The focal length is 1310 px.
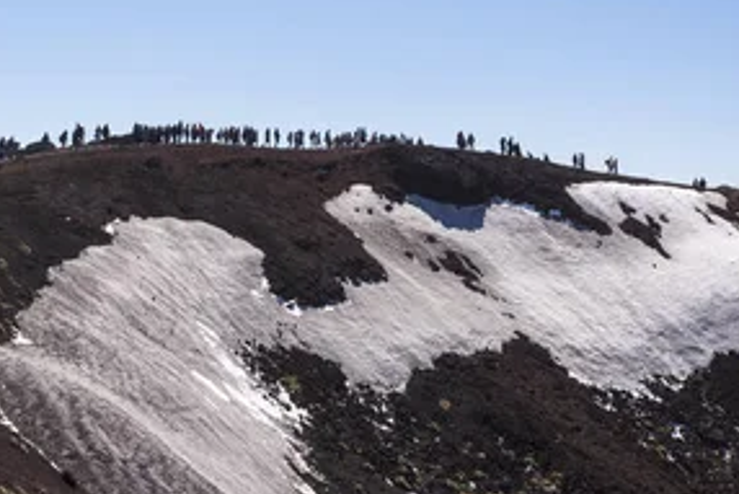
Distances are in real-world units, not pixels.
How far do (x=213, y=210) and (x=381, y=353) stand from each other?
41.9ft

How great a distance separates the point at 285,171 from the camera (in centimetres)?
7376

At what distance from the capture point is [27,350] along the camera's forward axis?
1692 inches

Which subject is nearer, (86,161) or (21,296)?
(21,296)

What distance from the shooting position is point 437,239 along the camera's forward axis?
73.3m

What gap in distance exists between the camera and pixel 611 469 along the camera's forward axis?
5425cm

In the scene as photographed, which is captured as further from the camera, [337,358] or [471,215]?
[471,215]

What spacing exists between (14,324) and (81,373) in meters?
3.37

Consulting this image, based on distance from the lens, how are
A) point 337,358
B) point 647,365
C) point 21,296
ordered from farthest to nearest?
point 647,365, point 337,358, point 21,296

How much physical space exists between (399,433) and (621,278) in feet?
90.7

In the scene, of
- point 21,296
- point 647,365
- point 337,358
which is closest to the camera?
point 21,296

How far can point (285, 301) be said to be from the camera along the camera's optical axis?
60043mm

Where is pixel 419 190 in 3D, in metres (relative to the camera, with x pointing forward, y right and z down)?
(77.55, 2.91, -3.34)

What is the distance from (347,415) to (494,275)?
21641 millimetres

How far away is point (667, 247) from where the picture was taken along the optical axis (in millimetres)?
82129

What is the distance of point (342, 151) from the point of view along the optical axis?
7981cm

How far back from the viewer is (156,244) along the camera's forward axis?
59127 mm

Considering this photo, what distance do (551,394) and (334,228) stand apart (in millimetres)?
14722

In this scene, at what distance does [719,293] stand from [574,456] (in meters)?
24.8

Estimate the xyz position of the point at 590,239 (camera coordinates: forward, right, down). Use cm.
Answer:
(7981, 1304, -51)

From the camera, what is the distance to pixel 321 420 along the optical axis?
168ft

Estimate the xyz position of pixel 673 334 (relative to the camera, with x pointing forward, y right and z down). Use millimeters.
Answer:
(70852, 15751, 4532)

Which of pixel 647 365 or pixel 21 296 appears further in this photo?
pixel 647 365
